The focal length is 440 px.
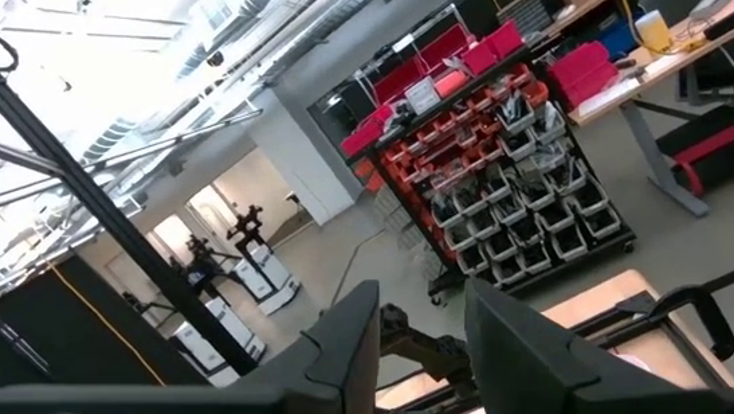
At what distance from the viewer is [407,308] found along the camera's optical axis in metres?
3.098

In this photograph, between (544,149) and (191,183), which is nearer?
(544,149)

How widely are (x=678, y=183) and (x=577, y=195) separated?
0.623 meters

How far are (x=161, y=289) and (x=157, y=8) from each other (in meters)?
3.303

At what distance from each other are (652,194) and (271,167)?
414.8 cm

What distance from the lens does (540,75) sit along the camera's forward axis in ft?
7.084

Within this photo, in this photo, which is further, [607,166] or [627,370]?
[607,166]

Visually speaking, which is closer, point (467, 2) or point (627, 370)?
point (627, 370)

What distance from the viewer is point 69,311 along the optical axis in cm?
217.4

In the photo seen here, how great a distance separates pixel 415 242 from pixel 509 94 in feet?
3.843

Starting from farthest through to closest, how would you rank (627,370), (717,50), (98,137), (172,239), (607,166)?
(172,239)
(98,137)
(607,166)
(717,50)
(627,370)

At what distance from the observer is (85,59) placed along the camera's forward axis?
3273 mm

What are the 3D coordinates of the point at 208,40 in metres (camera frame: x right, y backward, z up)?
(-1.346, -3.759, 1.407)

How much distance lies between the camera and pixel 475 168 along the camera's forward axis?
2.256 metres

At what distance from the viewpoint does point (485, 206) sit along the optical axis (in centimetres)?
229.0

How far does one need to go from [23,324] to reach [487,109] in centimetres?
242.7

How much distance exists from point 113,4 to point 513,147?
2894 millimetres

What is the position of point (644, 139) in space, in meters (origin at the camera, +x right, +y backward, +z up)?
(1.505, -2.304, 0.367)

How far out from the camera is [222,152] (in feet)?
17.755

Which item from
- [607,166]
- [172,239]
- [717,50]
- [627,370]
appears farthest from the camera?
[172,239]

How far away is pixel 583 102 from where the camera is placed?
2.199m

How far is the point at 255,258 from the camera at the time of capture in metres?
4.834

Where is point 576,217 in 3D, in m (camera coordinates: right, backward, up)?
(1.086, -2.211, -0.053)
